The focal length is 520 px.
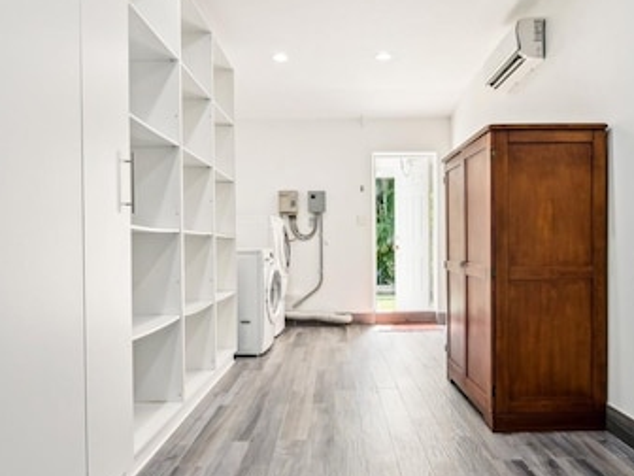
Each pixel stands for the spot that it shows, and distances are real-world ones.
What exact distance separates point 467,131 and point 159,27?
3.62m

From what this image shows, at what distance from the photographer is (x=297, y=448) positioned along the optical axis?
2321mm

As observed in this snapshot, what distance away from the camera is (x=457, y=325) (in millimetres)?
3254

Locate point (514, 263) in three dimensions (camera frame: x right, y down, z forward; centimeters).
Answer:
(98, 13, 250)

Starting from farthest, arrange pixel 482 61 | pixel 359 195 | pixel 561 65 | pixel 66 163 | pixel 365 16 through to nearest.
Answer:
pixel 359 195 > pixel 482 61 > pixel 365 16 > pixel 561 65 > pixel 66 163

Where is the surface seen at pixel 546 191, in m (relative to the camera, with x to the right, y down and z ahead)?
(1.14, -0.23, 2.51)

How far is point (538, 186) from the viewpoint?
251 centimetres

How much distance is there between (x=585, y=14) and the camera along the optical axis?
2.75m

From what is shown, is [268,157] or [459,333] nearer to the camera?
[459,333]

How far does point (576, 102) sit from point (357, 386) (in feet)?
7.16

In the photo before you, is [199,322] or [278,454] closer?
[278,454]

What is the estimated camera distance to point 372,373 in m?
3.79

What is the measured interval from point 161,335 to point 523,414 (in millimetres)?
1899

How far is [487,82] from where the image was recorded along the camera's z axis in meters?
4.21

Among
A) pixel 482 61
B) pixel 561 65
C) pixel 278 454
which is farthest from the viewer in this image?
pixel 482 61

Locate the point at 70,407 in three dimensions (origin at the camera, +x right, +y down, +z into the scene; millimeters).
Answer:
(-729, 506, 1576)

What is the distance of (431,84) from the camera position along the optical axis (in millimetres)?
5173

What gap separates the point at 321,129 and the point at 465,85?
6.46 ft

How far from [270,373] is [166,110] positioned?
200 centimetres

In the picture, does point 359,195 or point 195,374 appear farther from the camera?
point 359,195

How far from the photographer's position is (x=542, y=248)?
251cm

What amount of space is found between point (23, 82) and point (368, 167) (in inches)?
210

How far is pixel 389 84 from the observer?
5.16 meters
